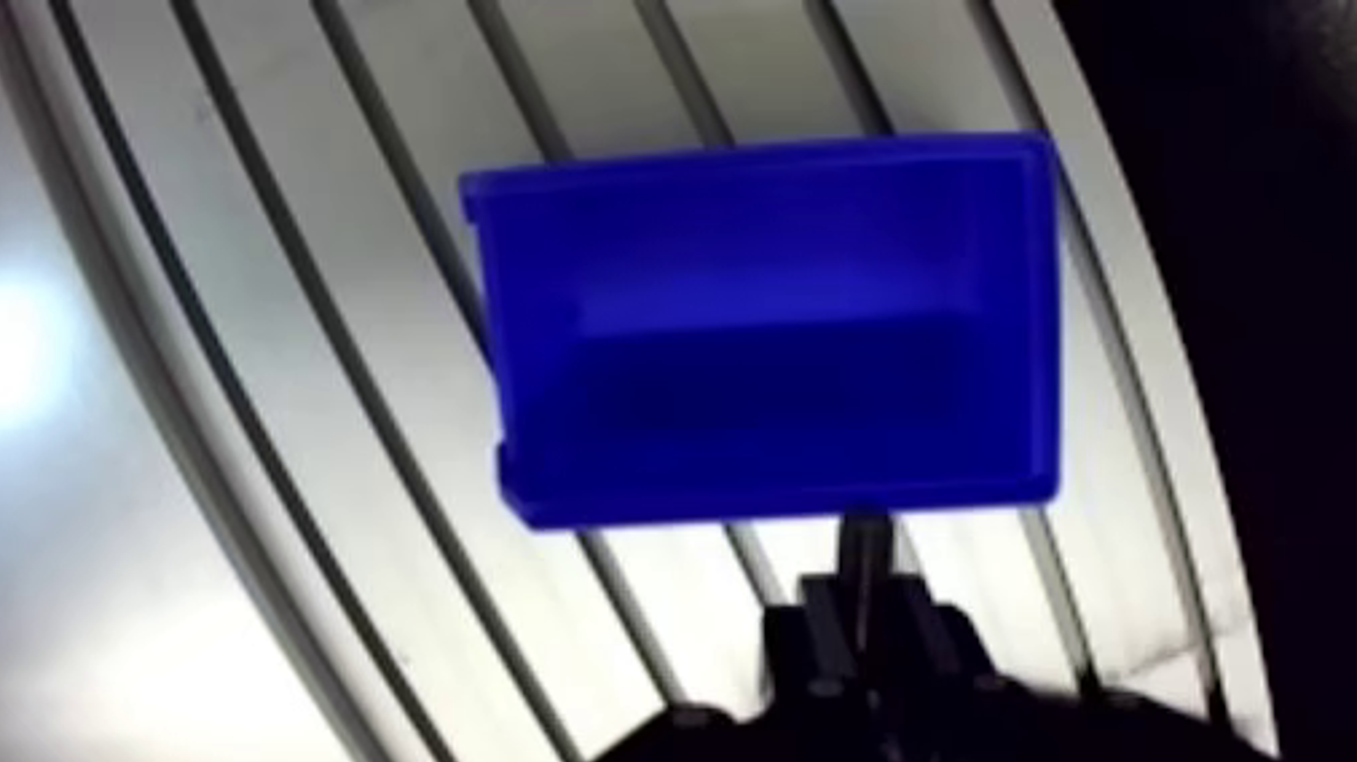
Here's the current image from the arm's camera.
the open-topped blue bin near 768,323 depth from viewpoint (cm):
34
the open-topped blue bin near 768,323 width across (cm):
10
